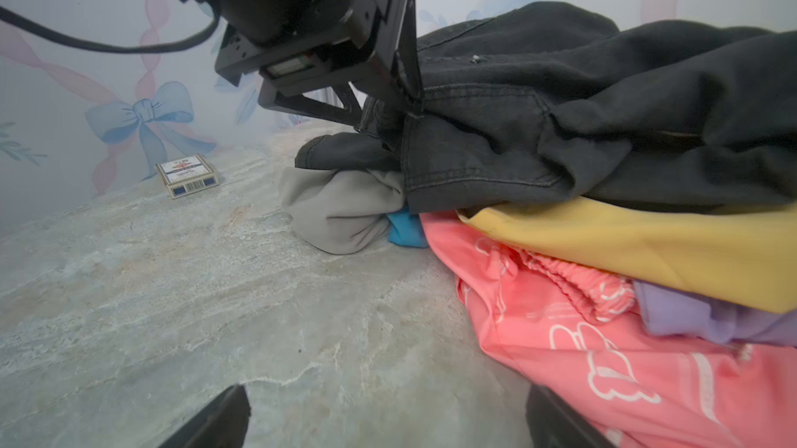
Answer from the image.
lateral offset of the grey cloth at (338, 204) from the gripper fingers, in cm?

Something like 4.4 cm left.

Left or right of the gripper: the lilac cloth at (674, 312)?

Right for the lilac cloth at (674, 312).

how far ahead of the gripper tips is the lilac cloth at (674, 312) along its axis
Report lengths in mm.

70 mm from the fingertips.

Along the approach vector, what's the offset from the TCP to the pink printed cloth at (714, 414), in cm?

That'd be 3.4 cm.

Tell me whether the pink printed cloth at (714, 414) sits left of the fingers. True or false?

false

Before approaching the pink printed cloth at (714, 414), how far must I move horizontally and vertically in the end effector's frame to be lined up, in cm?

You'd move 17.1 cm right and 5.9 cm down.

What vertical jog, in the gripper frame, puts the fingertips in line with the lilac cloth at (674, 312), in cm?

Move 2.7 cm down.

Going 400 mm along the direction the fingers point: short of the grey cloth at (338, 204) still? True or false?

false

